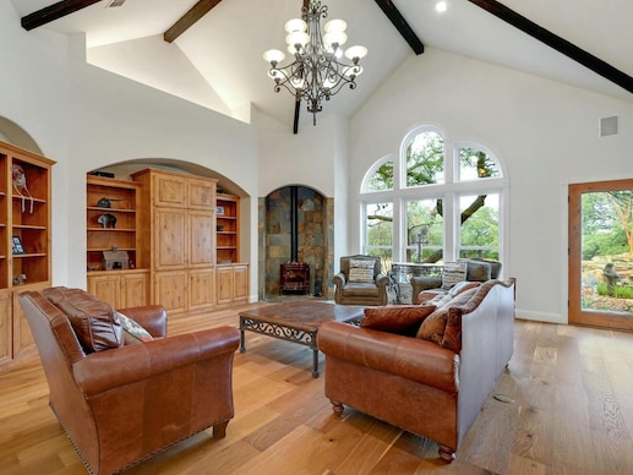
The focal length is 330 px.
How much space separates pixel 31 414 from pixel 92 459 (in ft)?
4.00

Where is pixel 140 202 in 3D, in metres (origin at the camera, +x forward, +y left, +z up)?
(4.97, 2.74, 0.54)

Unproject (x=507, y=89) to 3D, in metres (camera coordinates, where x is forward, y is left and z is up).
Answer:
(5.38, -2.92, 2.28)

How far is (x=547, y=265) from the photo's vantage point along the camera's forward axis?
512 centimetres

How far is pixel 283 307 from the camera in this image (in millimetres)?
3721

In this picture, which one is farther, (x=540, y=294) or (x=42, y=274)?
(x=540, y=294)

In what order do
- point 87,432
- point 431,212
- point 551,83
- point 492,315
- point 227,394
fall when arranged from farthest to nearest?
point 431,212 > point 551,83 > point 492,315 > point 227,394 > point 87,432

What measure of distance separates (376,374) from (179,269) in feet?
13.2

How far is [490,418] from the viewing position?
2.35 metres

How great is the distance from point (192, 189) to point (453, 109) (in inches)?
180

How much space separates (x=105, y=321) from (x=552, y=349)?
4357 millimetres

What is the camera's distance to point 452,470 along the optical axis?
5.86 ft

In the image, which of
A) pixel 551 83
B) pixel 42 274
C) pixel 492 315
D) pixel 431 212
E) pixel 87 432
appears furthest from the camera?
pixel 431 212

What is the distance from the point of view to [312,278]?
7.22m

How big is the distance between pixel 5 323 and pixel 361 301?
14.3ft

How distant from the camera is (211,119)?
569 cm

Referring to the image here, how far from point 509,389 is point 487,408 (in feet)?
1.50

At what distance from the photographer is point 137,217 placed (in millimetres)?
5023

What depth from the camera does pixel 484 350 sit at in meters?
2.26

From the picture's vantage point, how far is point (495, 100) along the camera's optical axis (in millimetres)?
5476

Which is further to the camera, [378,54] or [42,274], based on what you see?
[378,54]

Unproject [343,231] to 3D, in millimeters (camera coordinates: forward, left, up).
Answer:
(6893, -530, 111)

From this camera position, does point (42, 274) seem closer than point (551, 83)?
Yes
